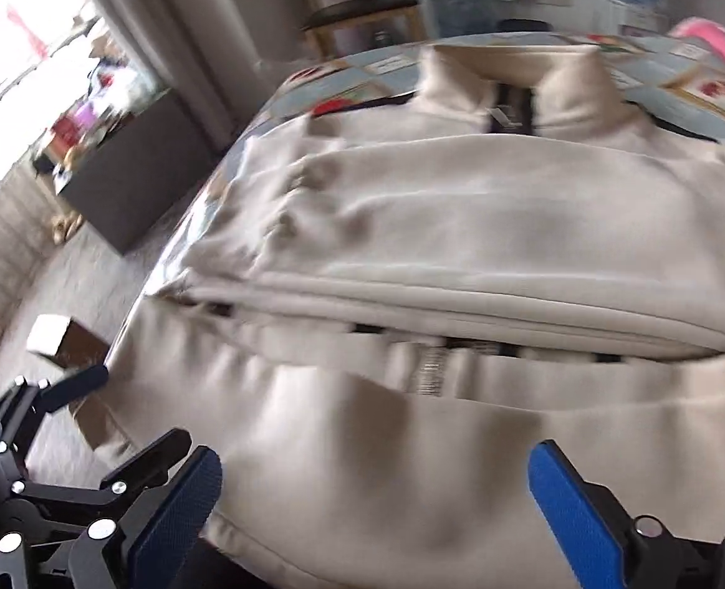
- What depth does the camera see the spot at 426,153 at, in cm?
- about 27.2 centimetres
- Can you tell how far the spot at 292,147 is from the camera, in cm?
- about 34.1 centimetres
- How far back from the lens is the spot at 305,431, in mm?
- about 154 millimetres
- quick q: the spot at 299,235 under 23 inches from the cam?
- yep
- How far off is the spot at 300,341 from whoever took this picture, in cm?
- about 21.2 centimetres
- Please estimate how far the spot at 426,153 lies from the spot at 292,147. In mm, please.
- about 137 millimetres
